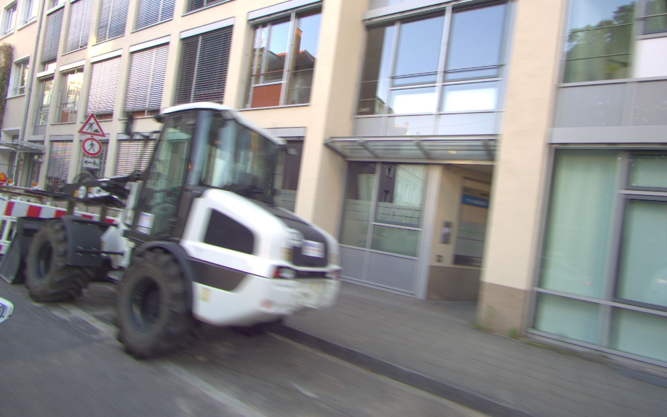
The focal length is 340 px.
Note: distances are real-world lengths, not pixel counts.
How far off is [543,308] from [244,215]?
535cm

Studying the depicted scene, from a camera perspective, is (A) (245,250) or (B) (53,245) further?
(B) (53,245)

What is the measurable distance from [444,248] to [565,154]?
2927 mm

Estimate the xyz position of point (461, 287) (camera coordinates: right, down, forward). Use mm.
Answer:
(2891, 1527, 7862)

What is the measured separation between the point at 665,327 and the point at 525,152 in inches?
120

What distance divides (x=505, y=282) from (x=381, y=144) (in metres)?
4.01

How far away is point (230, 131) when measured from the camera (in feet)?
13.2

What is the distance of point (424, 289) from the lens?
748 centimetres

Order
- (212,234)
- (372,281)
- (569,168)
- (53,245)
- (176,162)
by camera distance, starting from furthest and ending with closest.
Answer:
(372,281)
(569,168)
(53,245)
(176,162)
(212,234)

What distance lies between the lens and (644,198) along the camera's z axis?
16.3 feet

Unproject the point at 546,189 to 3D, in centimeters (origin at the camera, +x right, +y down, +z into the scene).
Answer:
(344, -45, 559)

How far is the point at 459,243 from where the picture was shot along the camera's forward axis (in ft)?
25.5

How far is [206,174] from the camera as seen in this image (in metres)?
3.44

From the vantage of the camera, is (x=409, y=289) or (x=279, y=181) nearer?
(x=279, y=181)

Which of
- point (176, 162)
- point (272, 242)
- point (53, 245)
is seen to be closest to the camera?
point (272, 242)

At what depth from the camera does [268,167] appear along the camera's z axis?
397cm

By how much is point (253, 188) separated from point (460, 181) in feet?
18.0

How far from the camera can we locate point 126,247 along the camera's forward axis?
4.55m

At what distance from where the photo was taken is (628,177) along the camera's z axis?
5.07 meters

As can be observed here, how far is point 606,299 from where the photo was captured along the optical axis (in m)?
5.15

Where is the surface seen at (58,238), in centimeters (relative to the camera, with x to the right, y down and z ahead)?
(-332, 23, 412)

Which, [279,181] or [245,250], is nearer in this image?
[245,250]

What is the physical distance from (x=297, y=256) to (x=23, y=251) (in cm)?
426
